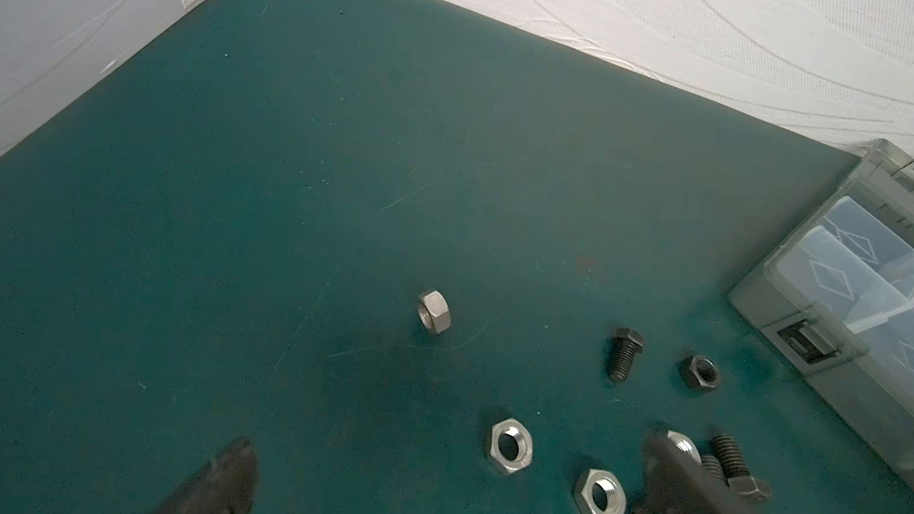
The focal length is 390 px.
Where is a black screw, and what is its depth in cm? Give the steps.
Location: (627, 339)
Endpoints: (609, 375), (634, 331)
Span in pixels = √((634 − 609)² + (375 − 331)²) = 51 px
Actual span ≈ 3.3 cm
Depth = focal length × actual span ÷ span in pixels = 390 × 3.3 ÷ 51 = 25.2 cm
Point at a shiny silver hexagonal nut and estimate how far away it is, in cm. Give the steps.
Location: (596, 478)
Endpoints: (574, 497), (625, 497)
Span in pixels = 625 − 574 = 51 px
Actual span ≈ 2.9 cm
Depth = focal length × actual span ÷ span in pixels = 390 × 2.9 ÷ 51 = 22.2 cm
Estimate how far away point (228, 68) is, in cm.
35.1
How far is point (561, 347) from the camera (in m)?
0.265
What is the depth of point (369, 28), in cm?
42.7
